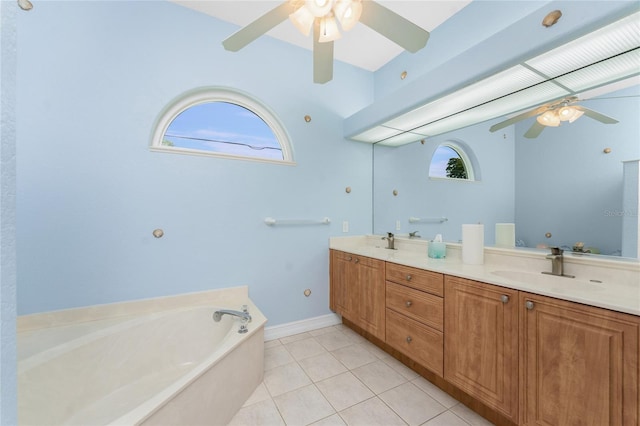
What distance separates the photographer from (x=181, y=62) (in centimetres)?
206

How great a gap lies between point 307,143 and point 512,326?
7.32 ft

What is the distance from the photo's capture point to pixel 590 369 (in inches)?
38.8

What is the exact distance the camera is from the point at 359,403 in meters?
1.59

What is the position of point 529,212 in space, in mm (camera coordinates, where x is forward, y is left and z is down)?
(1692, -1460, -3)

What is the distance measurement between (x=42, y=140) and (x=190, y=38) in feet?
4.42

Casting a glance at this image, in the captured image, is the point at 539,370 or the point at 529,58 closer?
the point at 539,370

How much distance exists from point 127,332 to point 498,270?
101 inches

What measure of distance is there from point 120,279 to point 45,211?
2.12 feet

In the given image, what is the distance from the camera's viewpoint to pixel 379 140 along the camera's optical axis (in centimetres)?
292

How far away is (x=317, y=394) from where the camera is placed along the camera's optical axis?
5.47 feet

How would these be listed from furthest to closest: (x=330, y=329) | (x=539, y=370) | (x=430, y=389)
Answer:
(x=330, y=329)
(x=430, y=389)
(x=539, y=370)

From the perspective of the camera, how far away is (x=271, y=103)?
2457mm

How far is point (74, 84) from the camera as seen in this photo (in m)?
1.71

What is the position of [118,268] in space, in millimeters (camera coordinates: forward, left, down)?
(1843, 1529, 421)

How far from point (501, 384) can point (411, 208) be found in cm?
164

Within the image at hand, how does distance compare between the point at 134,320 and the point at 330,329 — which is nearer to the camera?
the point at 134,320

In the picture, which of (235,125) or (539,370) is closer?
(539,370)

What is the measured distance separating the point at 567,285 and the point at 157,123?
9.88 feet

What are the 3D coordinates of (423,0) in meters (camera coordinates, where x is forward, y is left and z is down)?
(2.01, -0.86, -1.76)

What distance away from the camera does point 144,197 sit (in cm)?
192

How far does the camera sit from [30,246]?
5.24ft

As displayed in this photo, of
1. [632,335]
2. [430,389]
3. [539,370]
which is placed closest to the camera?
[632,335]
